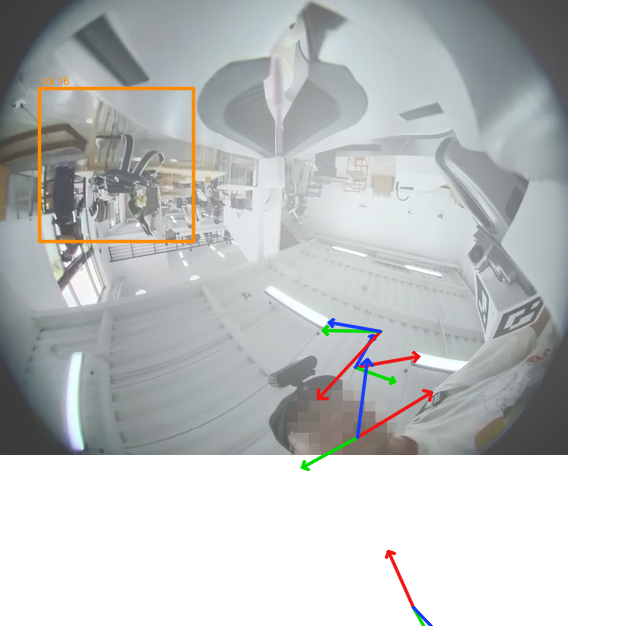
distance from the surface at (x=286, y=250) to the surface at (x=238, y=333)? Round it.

about 3.0 m

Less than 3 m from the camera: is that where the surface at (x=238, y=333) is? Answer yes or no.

yes

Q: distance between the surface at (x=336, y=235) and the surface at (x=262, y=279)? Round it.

about 3.5 m

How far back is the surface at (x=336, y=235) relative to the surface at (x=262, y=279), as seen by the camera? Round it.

about 2.0 m

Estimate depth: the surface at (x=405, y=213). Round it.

about 3.8 m

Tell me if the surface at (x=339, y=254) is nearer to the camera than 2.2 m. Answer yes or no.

no

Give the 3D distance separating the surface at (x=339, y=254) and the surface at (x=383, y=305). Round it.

about 2.4 m

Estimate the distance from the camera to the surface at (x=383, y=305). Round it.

about 2.0 m

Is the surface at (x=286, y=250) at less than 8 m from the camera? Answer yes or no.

yes

